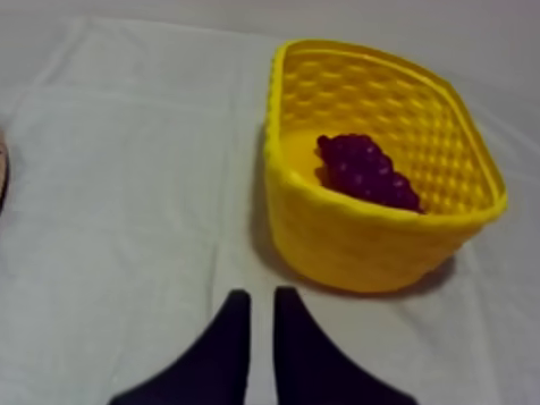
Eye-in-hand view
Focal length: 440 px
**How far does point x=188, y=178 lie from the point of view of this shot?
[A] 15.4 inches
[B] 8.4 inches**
A

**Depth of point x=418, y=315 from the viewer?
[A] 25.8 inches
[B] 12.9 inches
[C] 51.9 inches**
B

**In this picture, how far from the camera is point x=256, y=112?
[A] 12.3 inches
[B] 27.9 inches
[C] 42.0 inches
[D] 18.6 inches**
D

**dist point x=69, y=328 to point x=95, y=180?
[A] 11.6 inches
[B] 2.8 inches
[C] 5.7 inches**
C

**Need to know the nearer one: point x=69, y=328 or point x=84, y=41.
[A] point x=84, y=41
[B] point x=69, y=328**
B

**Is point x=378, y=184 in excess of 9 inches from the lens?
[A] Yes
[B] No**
A

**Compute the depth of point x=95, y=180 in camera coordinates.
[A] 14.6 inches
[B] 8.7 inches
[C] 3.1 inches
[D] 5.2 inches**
A

